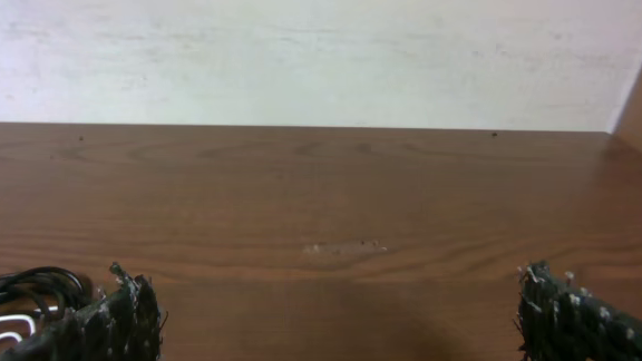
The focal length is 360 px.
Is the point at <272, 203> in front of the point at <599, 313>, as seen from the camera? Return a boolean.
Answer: false
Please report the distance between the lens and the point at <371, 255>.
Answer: 35.3 centimetres
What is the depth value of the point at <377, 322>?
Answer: 28.7 centimetres
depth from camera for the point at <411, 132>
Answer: 61.1 centimetres
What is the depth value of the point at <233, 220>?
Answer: 39.9 centimetres
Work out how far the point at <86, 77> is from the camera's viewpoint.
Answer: 56.3 centimetres
